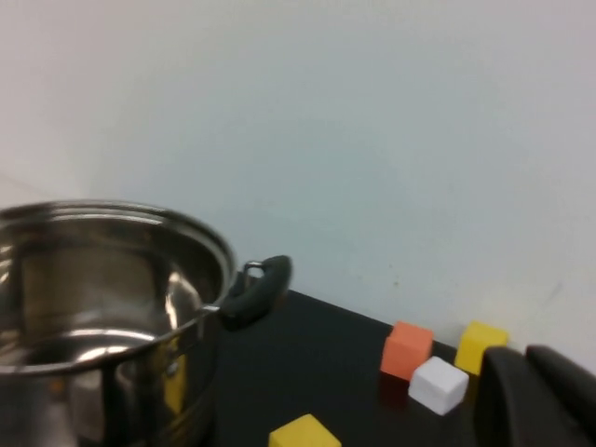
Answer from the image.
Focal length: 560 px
greater camera distance (pixel (83, 50), pixel (395, 265)): pixel (83, 50)
distance between pixel (322, 340) and pixel (395, 265): 4.2 in
d(pixel (255, 347), pixel (83, 50)): 17.0 in
